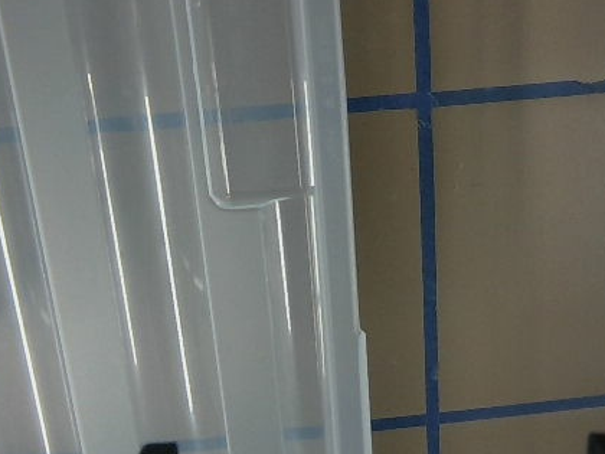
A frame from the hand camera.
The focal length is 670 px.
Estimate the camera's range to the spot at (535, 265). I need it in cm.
Approximately 47.0cm

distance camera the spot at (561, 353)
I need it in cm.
Approximately 49.1cm

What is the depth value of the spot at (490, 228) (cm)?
Approximately 46.0cm

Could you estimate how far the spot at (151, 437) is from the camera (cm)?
Approximately 45.9cm

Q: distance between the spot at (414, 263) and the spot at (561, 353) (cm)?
Approximately 13.5cm

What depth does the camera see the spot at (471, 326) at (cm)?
Approximately 48.2cm

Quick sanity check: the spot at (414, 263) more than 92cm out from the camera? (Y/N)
N

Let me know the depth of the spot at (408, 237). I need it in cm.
Approximately 46.1cm

